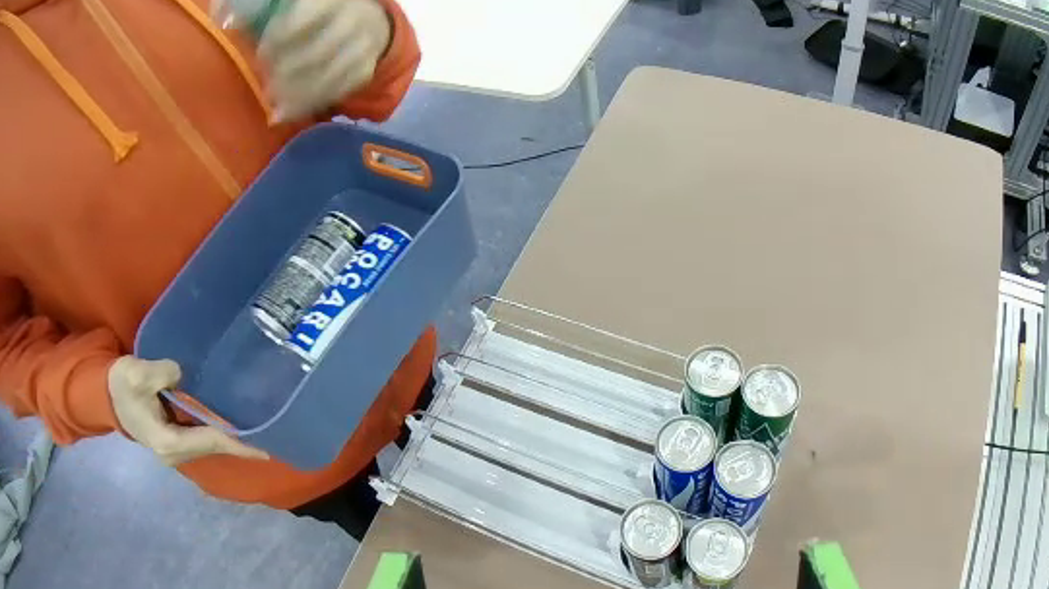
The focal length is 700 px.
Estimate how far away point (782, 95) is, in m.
1.009
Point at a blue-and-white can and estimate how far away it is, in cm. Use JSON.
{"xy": [685, 444], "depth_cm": 56.9}
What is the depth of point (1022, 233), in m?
1.921
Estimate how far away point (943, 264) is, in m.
0.823
